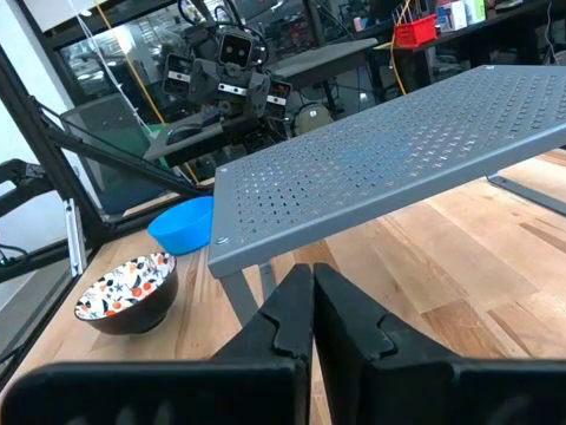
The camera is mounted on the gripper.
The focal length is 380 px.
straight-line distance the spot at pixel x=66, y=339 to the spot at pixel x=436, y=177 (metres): 0.481
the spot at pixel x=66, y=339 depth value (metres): 0.480
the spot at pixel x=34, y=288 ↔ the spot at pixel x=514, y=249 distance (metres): 2.823
